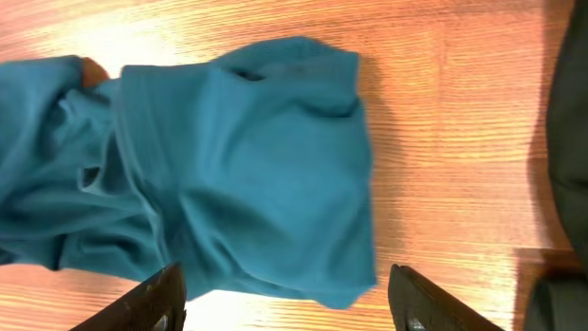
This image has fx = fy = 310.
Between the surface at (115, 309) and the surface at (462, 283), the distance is 25.3 cm.
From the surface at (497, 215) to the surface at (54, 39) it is 41.8 cm.
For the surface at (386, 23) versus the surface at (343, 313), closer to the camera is the surface at (386, 23).
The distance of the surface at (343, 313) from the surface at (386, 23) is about 23.9 cm.
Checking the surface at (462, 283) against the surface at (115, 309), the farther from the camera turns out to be the surface at (462, 283).
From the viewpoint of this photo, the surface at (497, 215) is 22.7 cm away.
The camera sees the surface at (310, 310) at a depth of 27.4 cm.
